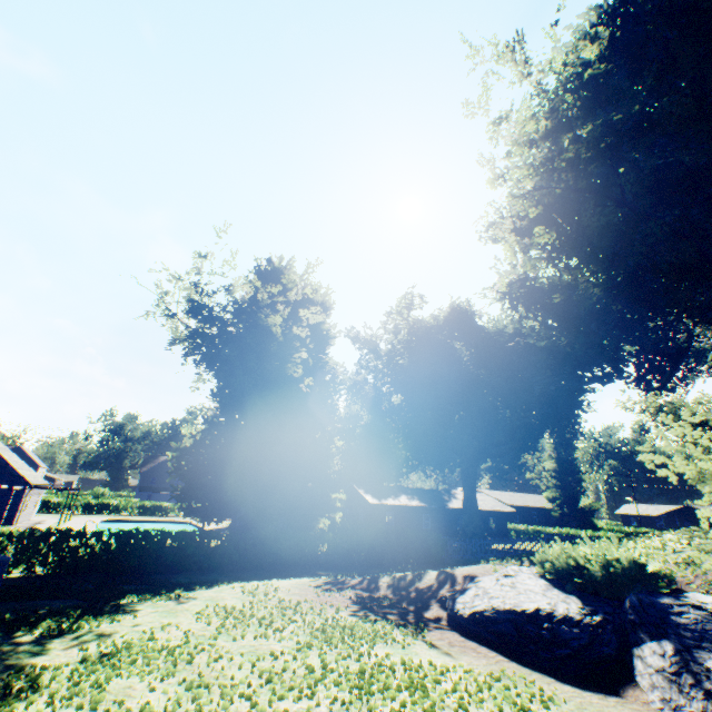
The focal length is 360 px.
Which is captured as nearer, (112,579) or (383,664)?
(383,664)

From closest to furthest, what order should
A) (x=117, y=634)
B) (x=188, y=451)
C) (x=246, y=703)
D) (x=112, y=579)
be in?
1. (x=246, y=703)
2. (x=117, y=634)
3. (x=112, y=579)
4. (x=188, y=451)

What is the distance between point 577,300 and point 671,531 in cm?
1354

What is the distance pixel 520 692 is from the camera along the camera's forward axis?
5.75 metres

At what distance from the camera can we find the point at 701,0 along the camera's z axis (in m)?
13.7

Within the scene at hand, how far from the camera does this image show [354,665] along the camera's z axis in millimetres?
6484

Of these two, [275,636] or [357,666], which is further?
[275,636]

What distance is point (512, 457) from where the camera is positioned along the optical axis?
44031 mm

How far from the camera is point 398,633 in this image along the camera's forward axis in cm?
822

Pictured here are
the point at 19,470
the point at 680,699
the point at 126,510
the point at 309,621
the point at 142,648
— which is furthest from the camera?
the point at 126,510

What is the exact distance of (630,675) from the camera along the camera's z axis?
6.29 m

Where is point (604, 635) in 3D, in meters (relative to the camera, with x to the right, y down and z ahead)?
(4.77, 5.37, 6.83)

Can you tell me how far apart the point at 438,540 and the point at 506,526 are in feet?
93.5

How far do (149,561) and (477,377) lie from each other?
30.5 metres

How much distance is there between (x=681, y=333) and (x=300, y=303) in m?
25.5

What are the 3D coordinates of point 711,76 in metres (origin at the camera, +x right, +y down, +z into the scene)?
(13.39, -10.54, 13.41)

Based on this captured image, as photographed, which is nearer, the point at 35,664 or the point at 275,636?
the point at 35,664

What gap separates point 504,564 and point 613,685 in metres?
5.62

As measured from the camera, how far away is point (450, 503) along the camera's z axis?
45.3m

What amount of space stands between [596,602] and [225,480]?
21924 millimetres

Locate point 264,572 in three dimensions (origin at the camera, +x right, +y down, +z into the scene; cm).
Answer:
(-472, 1112, 1830)

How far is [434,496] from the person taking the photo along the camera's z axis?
154 feet

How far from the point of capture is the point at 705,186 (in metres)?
17.3
